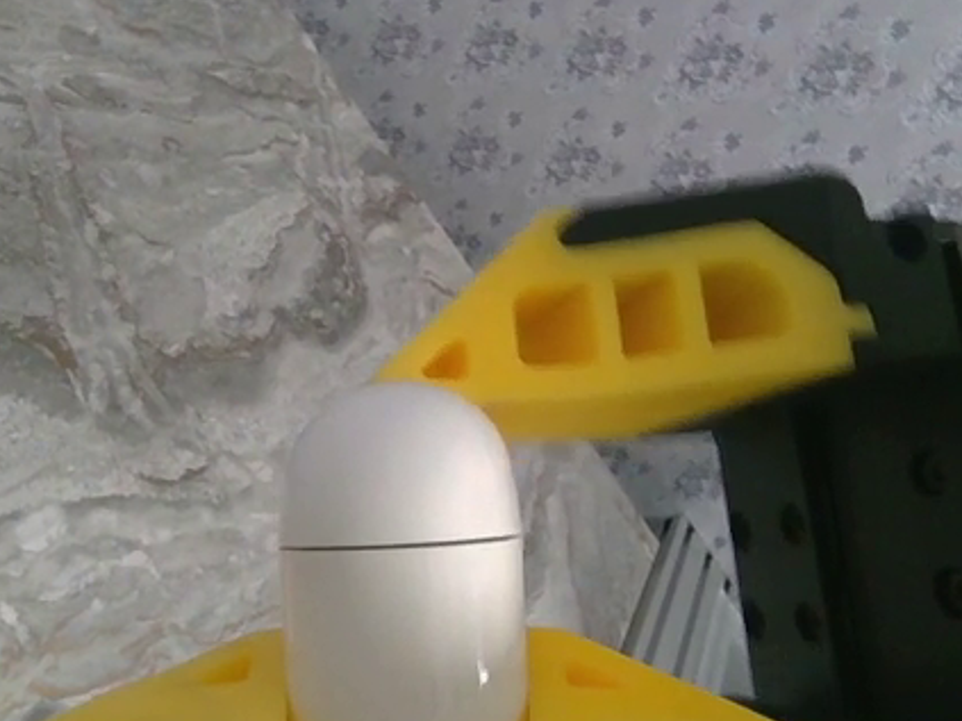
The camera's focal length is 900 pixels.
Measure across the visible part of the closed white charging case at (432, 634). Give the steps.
True span ≈ 2.0 cm
Opposite edges: (286, 642), (527, 629)
Apparent span = √((527 − 286)² + (642 − 629)²) = 241 px
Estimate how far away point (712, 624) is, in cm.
73.4
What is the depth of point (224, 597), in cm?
40.1
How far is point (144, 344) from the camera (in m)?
0.439
